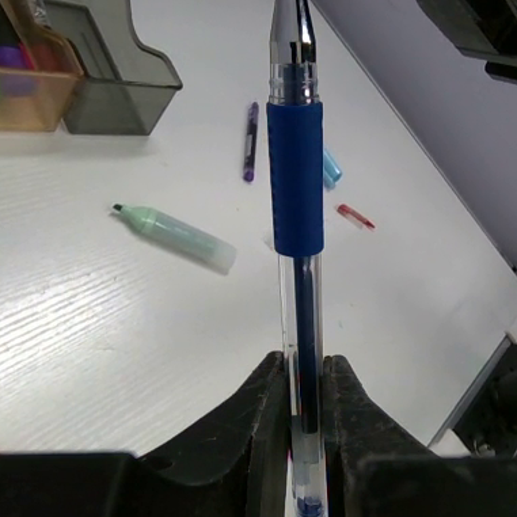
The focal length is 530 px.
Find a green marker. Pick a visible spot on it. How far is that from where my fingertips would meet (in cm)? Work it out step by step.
Where the fingertips would meet: at (307, 364), depth ≈ 14.9 cm
Green marker: at (151, 223), depth ≈ 41.3 cm
Ahead = object depth − fingertip depth = 41.3 − 14.9 = 26.4 cm
Right of the fingertips ≈ -13.2 cm
Down from the fingertips ≈ -8.1 cm
Straight-line distance = √(ahead² + right² + down²) = √(26.4² + (-13.2)² + (-8.1)²) = 30.6 cm
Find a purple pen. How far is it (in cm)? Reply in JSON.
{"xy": [253, 109], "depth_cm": 57.0}
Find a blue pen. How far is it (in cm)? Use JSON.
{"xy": [292, 107], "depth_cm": 9.1}
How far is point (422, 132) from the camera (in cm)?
83.3
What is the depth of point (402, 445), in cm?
8.2
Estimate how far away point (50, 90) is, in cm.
36.8
